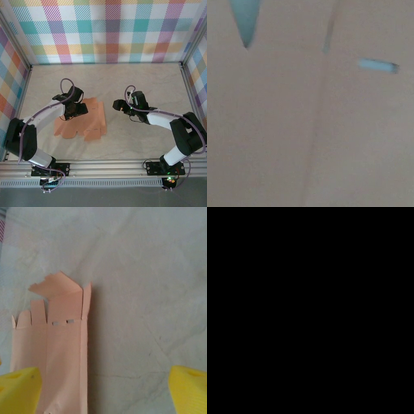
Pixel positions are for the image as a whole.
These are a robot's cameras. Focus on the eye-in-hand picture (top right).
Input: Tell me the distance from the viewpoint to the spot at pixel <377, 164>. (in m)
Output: 0.170 metres
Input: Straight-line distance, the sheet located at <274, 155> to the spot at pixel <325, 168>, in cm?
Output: 2.8 centimetres
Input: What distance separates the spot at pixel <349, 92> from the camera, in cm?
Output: 16.2 centimetres
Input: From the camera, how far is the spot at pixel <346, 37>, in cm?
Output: 15.9 centimetres
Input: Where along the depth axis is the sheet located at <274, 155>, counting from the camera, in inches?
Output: 6.2 inches
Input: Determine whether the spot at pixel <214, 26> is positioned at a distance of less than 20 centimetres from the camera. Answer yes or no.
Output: Yes
